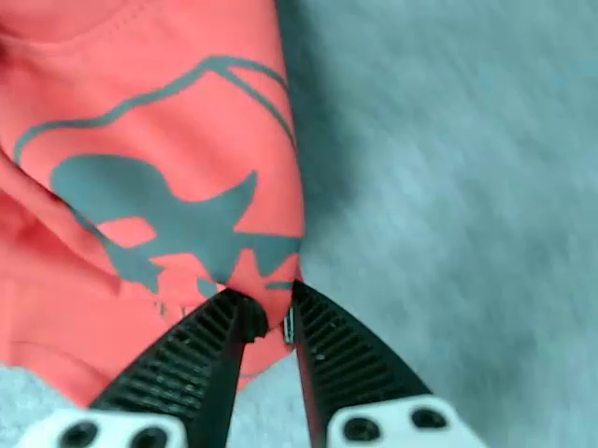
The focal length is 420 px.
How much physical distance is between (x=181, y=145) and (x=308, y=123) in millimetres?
62

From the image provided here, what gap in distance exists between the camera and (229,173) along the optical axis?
0.141m

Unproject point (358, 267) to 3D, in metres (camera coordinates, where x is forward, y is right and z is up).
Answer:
(0.209, 0.034, -0.024)

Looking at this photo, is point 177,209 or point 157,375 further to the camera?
point 177,209

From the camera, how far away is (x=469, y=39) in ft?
0.547

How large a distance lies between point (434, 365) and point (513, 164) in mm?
115

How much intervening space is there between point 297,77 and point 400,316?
0.424 feet

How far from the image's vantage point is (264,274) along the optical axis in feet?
0.448

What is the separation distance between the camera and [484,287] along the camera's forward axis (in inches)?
8.29

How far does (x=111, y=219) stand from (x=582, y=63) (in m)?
0.190

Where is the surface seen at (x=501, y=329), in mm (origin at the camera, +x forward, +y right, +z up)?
(221, 110, -58)

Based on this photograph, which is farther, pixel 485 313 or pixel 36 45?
pixel 485 313

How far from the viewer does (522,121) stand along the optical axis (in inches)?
6.99

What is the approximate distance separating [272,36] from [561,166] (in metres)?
0.138

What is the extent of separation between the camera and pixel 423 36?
168mm

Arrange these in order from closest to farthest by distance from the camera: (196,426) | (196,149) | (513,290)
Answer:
(196,426), (196,149), (513,290)

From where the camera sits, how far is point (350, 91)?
0.588 feet

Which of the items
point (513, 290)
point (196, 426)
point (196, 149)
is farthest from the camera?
point (513, 290)

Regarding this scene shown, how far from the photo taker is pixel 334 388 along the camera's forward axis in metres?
0.085

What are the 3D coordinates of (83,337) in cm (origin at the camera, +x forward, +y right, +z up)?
(20.0, -9.5, -5.6)

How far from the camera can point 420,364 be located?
0.763 feet

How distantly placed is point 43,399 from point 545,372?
0.282 meters

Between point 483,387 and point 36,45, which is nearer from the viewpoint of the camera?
point 36,45
